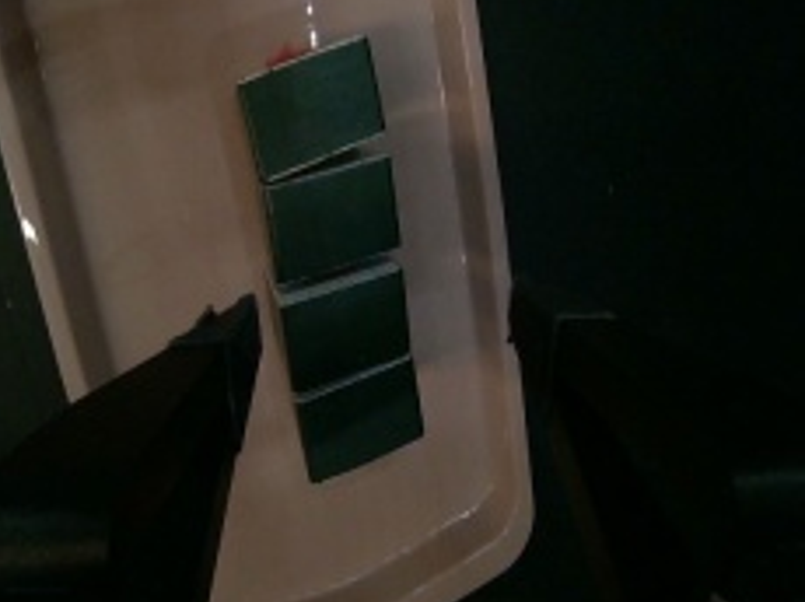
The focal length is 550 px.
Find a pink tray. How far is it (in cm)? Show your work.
Position in the image: (120, 15)
Edges: (43, 294), (496, 173)
Span in pixels = √((496 − 43)² + (294 − 173)²) = 469 px
Actual span ≈ 15.5 cm
Depth = focal length × actual span ÷ span in pixels = 550 × 15.5 ÷ 469 = 18.2 cm
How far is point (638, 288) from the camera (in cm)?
22.7
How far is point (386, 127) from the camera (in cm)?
19.2
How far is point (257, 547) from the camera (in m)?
0.21
